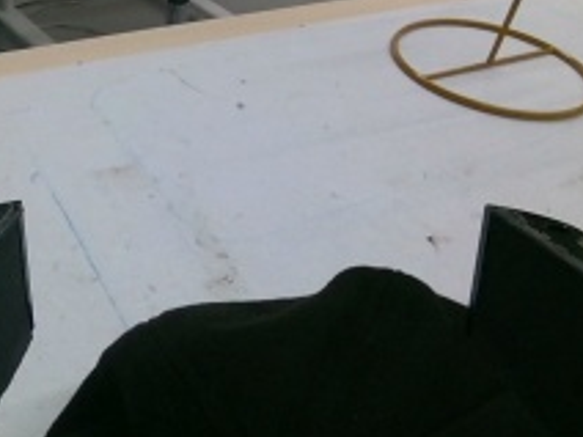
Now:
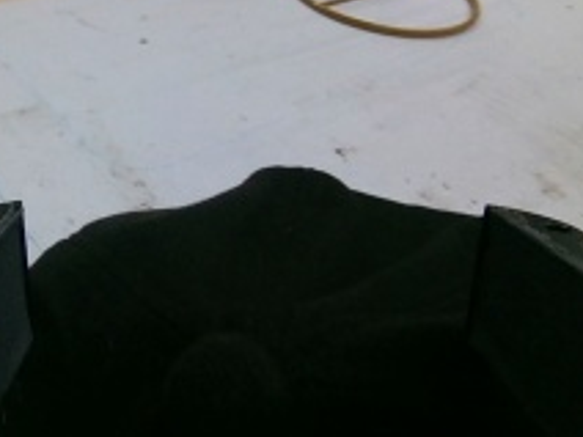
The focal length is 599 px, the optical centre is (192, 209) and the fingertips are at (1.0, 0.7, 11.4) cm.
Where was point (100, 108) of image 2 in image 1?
[191, 172]
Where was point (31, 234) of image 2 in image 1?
[114, 297]
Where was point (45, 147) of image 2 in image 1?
[135, 208]
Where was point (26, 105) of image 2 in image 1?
[121, 164]
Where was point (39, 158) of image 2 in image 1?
[128, 219]
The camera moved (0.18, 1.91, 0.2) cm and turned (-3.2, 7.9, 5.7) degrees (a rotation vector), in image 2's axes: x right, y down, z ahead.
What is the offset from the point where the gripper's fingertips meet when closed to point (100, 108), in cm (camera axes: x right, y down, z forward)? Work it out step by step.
Same point in image 1: (191, 172)
Lens distortion: small
With the camera's turn undone = (191, 172) rotated by (3.2, -7.9, -5.7) degrees = (102, 142)
Parallax in y = 142 - 108 = 34 px
Pixels from centre = 142 - 209 = -67 px
Depth = (focal length * move down - pixels from centre * move ahead) / parallax = (599 * 1.91 - (-67) * 0.2) / 34 = (1144.09 - (-13.4)) / 34 = 1157.49 / 34 = 34.0 cm
Right of the camera = (x - centre x) * depth / focal length = (100 - 192) * 34.0 / 599 = -5.2 cm
Down from the camera = (y - centre y) * depth / focal length = (108 - 209) * 34.0 / 599 = -5.7 cm
From the fingertips = (right, down, depth) - fingertips = (-5.2, -5.7, 34.0) - (1.0, 0.7, 11.4) = (-6.2, -6.4, 22.6) cm
If I closed now, would that point be between the fingertips? no
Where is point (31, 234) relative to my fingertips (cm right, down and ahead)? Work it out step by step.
Same point in image 1: (114, 297)
Lens distortion: small
With the camera's turn undone = (114, 297) rotated by (3.2, -7.9, -5.7) degrees = (37, 277)
Parallax in y = 277 - 234 = 43 px
Pixels from centre = 277 - 209 = 68 px
Depth = (focal length * move down - pixels from centre * move ahead) / parallax = (599 * 1.91 - 68 * 0.2) / 43 = (1144.09 - 13.6) / 43 = 1130.49 / 43 = 26.3 cm
Right of the camera = (x - centre x) * depth / focal length = (31 - 192) * 26.3 / 599 = -7.1 cm
Down from the camera = (y - centre y) * depth / focal length = (234 - 209) * 26.3 / 599 = 1.1 cm
From the fingertips = (right, down, depth) - fingertips = (-7.1, 1.1, 26.3) - (1.0, 0.7, 11.4) = (-8.1, 0.4, 14.9) cm
If I closed now, would that point be between the fingertips? no
